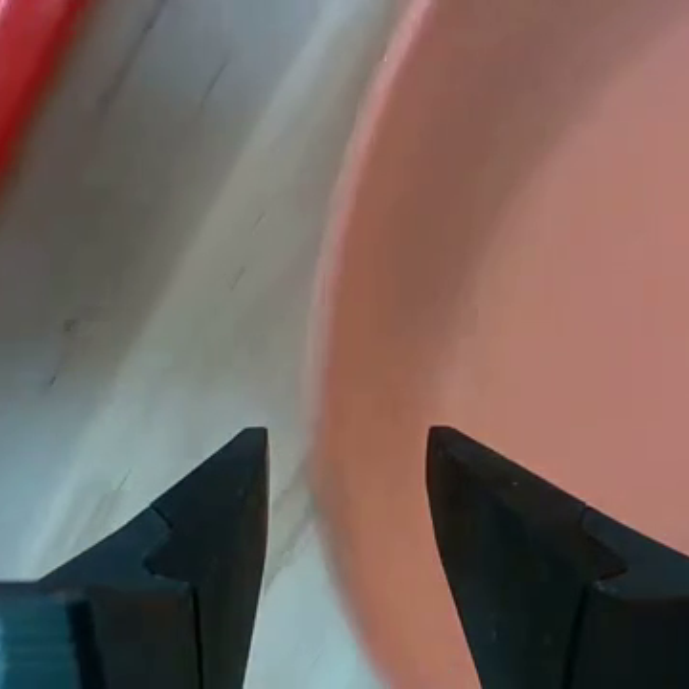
left-right and up-down from the gripper's centerline to the plate at (640, 305): right by 7cm, up by 2cm
lens-to-plate at (640, 305) distance: 14cm
